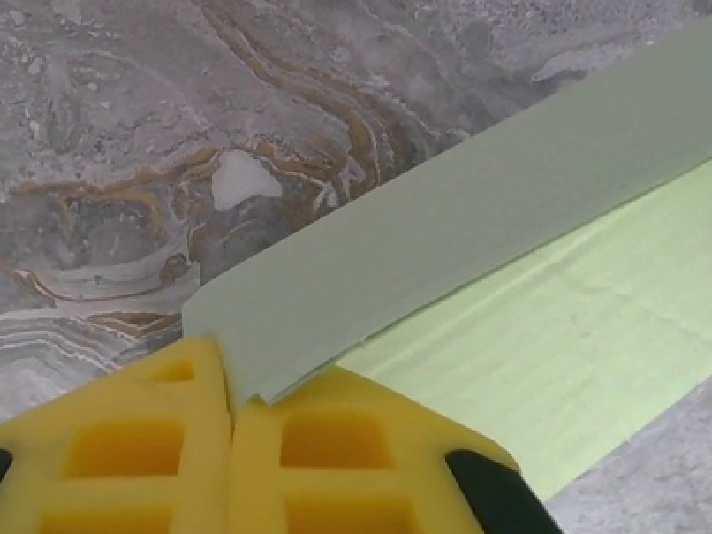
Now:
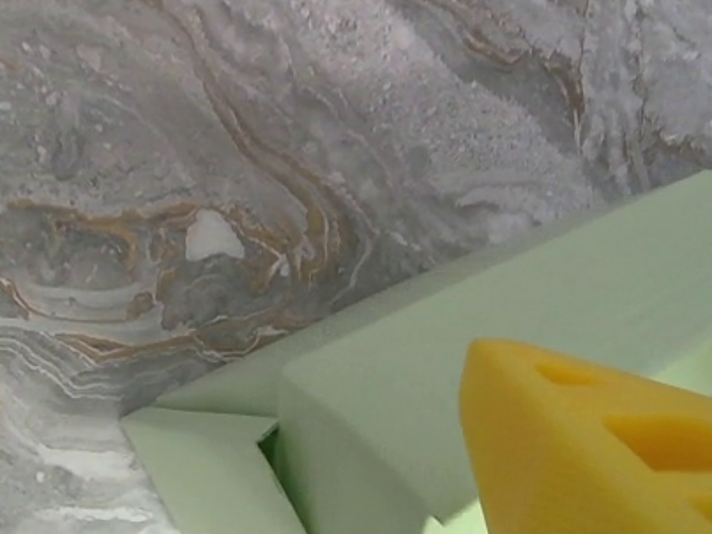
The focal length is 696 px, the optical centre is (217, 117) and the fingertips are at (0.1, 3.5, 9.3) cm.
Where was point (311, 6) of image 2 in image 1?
out of view
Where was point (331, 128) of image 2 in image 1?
[362, 25]
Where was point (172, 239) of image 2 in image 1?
[196, 191]
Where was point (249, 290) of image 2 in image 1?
[294, 230]
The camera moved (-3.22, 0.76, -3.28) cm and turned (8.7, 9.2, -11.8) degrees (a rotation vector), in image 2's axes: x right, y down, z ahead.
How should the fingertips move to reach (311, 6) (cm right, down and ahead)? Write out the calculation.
In image 1: out of view, so can't triangulate
Depth by eye ≈ 28.7 cm
Right of the camera = (x - centre x) · depth / focal length = (311 - 217) · 28.7 / 696 = 3.9 cm
Down from the camera = (y - centre y) · depth / focal length = (6 - 117) · 28.7 / 696 = -4.6 cm
Offset = (right, down, depth) - fingertips = (3.9, -4.6, 28.7) - (0.1, 3.5, 9.3) = (3.8, -8.1, 19.4) cm
Between the fingers? no
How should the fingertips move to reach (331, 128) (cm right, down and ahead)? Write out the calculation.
In image 1: (362, 25)
Lens distortion: small
With the camera's turn undone = (362, 25) rotated by (-8.7, -9.2, 11.8) degrees = (253, 151)
Shift in x = 253 - 331 = -78 px
Pixels from centre = 253 - 217 = 36 px
Depth = (focal length · move right - pixels from centre · move ahead) / shift = (696 · (-3.22) - 36 · (-3.28)) / (-78) = (-2241.12 - (-118.08)) / (-78) = -2123.04 / (-78) = 27.2 cm
Right of the camera = (x - centre x) · depth / focal length = (331 - 217) · 27.2 / 696 = 4.5 cm
Down from the camera = (y - centre y) · depth / focal length = (128 - 117) · 27.2 / 696 = 0.4 cm
Offset = (right, down, depth) - fingertips = (4.5, 0.4, 27.2) - (0.1, 3.5, 9.3) = (4.4, -3.1, 17.9) cm
Between the fingers? no
